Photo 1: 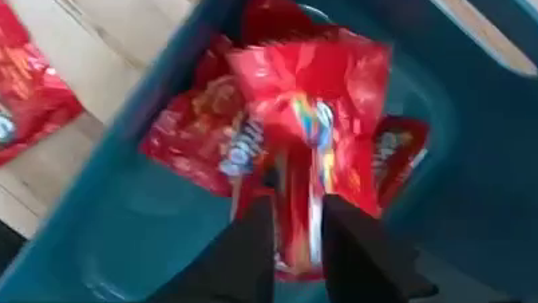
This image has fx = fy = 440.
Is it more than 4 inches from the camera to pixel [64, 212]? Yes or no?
yes
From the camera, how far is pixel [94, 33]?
9.5 inches
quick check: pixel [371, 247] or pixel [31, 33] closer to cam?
pixel [371, 247]
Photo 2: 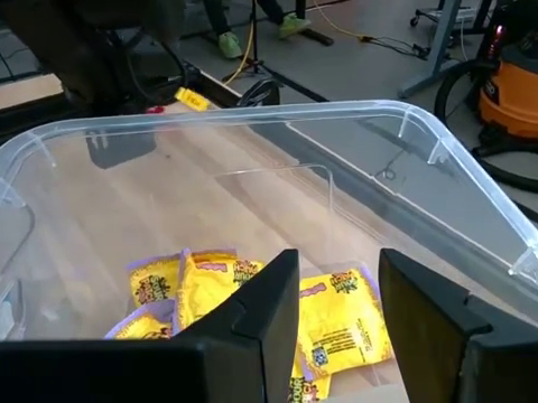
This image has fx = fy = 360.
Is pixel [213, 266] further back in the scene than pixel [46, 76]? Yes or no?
no
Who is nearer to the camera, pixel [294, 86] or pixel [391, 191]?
pixel [391, 191]
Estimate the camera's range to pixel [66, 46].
11.8 inches
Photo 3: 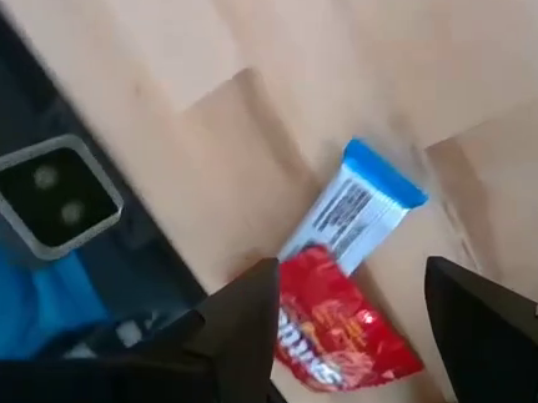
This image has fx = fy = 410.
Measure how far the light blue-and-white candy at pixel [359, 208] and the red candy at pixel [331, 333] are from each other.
2.6 inches
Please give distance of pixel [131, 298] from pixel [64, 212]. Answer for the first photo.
4.2 inches
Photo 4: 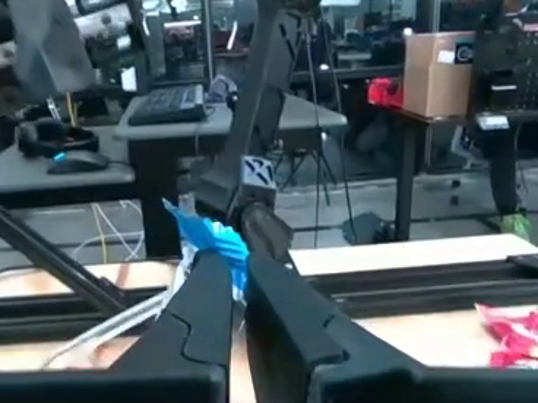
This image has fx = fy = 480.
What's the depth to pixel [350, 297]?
22.0 inches
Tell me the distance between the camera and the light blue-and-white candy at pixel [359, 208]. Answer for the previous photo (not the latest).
6.0 inches
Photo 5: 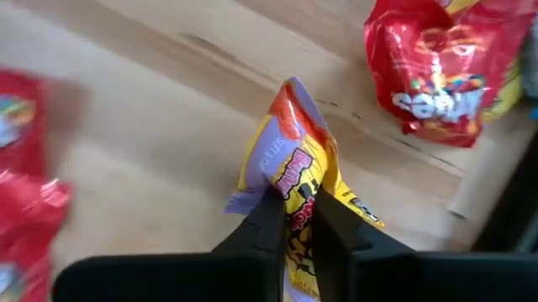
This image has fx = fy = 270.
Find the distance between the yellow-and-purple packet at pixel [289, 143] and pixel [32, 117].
4.2 inches
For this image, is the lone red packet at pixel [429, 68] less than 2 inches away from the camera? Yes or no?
no
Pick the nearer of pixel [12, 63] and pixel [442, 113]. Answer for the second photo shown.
pixel [442, 113]
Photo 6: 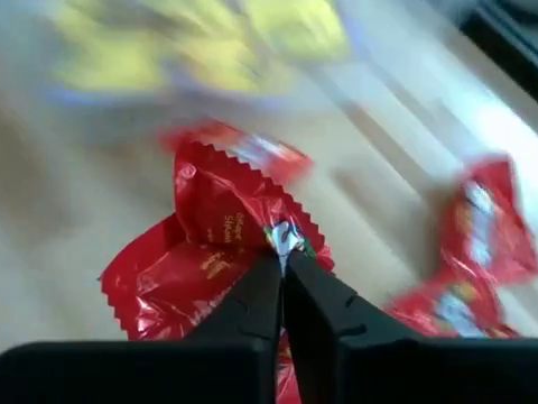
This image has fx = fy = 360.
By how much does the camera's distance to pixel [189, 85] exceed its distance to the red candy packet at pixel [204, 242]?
4.0 inches
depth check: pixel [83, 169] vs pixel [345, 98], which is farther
pixel [345, 98]
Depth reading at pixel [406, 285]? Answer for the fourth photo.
23.4 inches
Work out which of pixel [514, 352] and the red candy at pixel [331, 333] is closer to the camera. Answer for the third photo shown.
pixel [514, 352]
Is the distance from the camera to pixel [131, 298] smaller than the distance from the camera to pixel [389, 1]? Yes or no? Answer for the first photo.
no
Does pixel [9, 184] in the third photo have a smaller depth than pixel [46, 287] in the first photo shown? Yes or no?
yes
